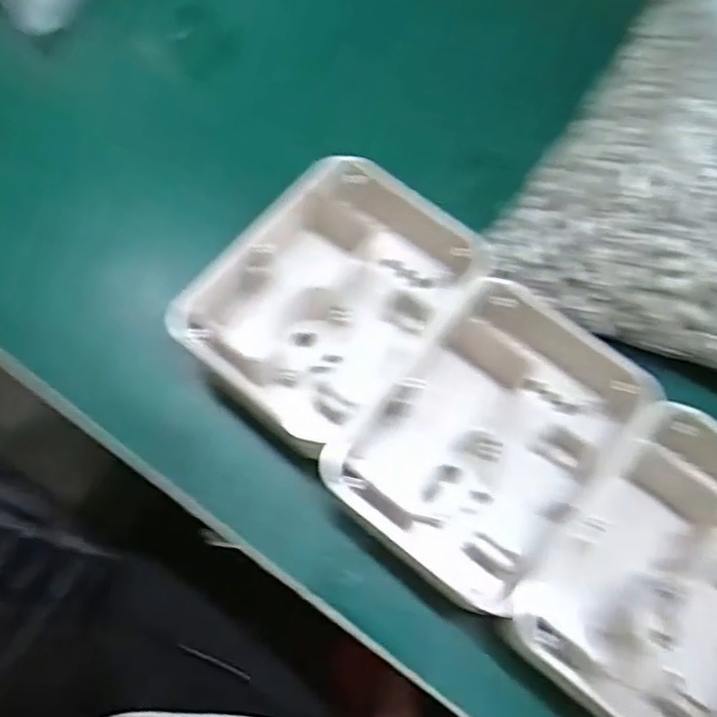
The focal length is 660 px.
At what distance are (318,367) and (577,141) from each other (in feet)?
0.566

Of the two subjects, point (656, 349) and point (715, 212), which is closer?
point (715, 212)

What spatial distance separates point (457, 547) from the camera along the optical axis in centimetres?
29.3

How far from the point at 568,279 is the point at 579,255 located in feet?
0.042

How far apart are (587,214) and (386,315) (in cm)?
10.8

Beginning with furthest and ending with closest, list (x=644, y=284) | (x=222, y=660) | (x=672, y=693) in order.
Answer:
(x=222, y=660) > (x=644, y=284) > (x=672, y=693)

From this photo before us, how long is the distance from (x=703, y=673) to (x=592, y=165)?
23.1cm

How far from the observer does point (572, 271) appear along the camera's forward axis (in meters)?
0.326

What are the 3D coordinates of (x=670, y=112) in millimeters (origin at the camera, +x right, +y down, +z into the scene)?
(141, -111, 299)

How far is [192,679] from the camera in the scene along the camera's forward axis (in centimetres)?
43.7

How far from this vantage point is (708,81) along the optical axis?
290 mm

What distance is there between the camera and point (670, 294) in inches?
12.02

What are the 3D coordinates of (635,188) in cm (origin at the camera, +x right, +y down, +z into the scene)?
(12.7, -7.8, 30.3)

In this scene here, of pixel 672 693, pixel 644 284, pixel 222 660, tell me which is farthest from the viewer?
pixel 222 660

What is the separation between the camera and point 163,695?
43.1cm

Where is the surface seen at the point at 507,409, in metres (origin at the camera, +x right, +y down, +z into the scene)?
(0.073, 0.025, 0.325)

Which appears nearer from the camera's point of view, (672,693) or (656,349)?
(672,693)

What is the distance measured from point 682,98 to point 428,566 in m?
0.238

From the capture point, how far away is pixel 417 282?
1.146 ft

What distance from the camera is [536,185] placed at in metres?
0.342

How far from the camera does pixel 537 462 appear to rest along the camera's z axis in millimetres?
311

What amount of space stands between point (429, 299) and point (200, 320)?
0.109 metres
